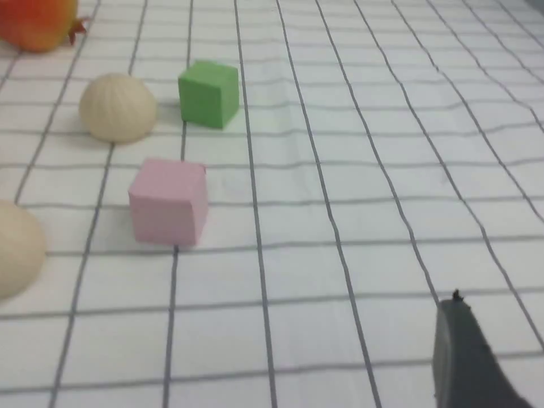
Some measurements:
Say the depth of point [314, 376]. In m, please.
Around 0.244m

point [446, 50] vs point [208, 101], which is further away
Point [446, 50]

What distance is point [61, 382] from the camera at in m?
Around 0.241m

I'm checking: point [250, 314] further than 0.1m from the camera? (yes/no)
Yes

